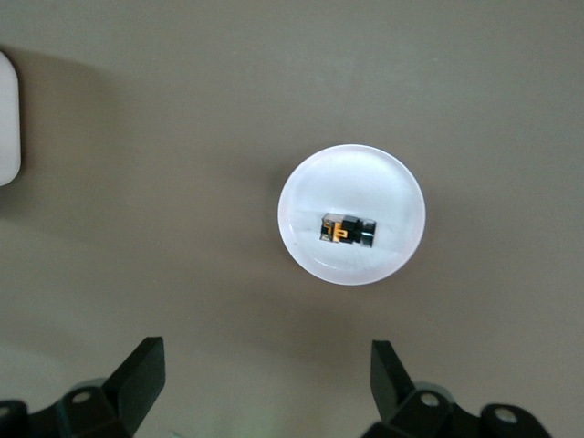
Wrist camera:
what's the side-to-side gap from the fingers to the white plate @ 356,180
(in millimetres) Right: 92 mm.
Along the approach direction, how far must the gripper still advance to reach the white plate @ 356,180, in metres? Around 0.292 m.
